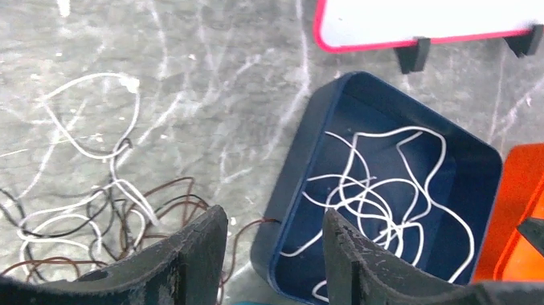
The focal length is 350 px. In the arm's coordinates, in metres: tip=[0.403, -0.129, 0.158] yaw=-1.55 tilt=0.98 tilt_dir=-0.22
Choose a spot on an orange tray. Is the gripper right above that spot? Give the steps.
Orange tray: at (538, 195)
Spot straight below the gripper: (219, 200)
Offset right in the image ≈ 0.304 m
Offset up in the image ≈ 0.007 m
Image right, in the arm's axes = (cos(yaw), sin(yaw)) = (cos(-1.55), sin(-1.55)) = (0.021, -1.000)
Image up, in the arm's axes = (-sin(yaw), cos(yaw)) = (1.000, 0.021)
Move = offset right * image right + offset up * image up = 0.304 * (0.021, -1.000) + 0.007 * (1.000, 0.021) = (0.013, -0.304) m
New position = tip + move = (0.403, -0.129) + (0.013, -0.304) = (0.416, -0.433) m
Distance to move = sqrt(0.013^2 + (-0.304)^2) = 0.304 m
Lined up (within 0.02 m)? 0.304 >= 0.02, so no
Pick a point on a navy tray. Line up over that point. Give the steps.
Navy tray: at (356, 104)
Spot straight below the gripper: (219, 200)
Offset right in the image ≈ 0.126 m
Offset up in the image ≈ 0.091 m
Image right, in the arm's axes = (cos(yaw), sin(yaw)) = (cos(-1.55), sin(-1.55)) = (0.021, -1.000)
Image up, in the arm's axes = (-sin(yaw), cos(yaw)) = (1.000, 0.021)
Move = offset right * image right + offset up * image up = 0.126 * (0.021, -1.000) + 0.091 * (1.000, 0.021) = (0.094, -0.124) m
New position = tip + move = (0.403, -0.129) + (0.094, -0.124) = (0.497, -0.253) m
Distance to move = sqrt(0.094^2 + (-0.124)^2) = 0.156 m
Already lined up (within 0.02 m)? 0.156 >= 0.02, so no
